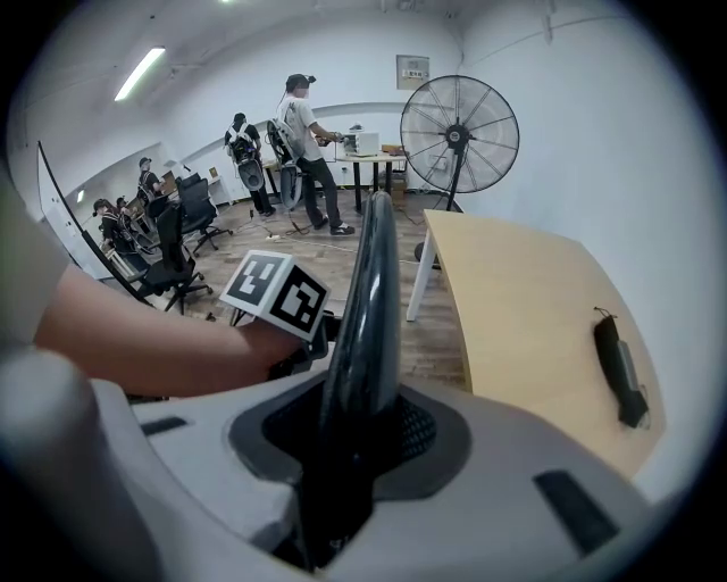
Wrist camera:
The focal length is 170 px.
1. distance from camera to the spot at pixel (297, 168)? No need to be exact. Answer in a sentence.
The camera is 1.5 meters from the spot at pixel (297, 168).
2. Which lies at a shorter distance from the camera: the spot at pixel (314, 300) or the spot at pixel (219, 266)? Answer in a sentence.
It looks like the spot at pixel (314, 300) is nearer.
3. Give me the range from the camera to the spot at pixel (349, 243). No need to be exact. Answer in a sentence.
I'd say 1.8 meters.
